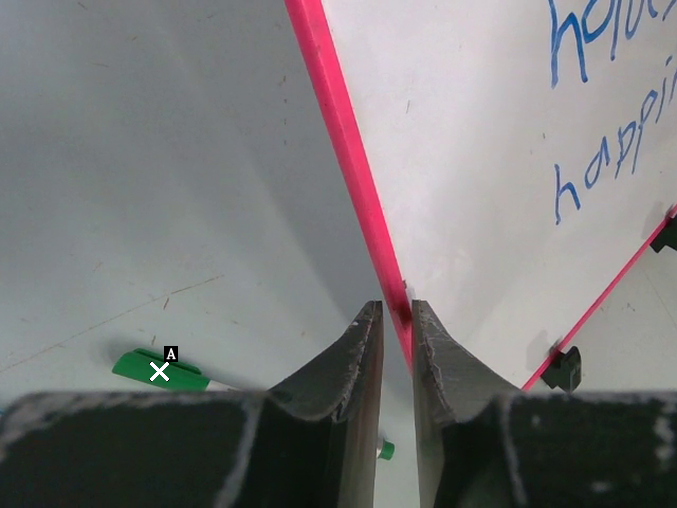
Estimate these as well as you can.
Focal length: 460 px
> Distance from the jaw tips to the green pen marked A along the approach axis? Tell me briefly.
About 1.0 inches along the axis.
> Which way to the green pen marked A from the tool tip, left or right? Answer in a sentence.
I'd say left.
